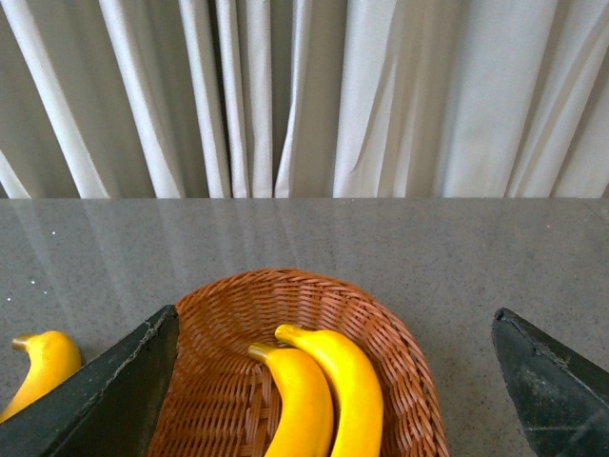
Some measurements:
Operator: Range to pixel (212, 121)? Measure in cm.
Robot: 57
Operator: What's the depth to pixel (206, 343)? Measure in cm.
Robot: 36
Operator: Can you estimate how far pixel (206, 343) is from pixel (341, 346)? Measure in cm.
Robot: 13
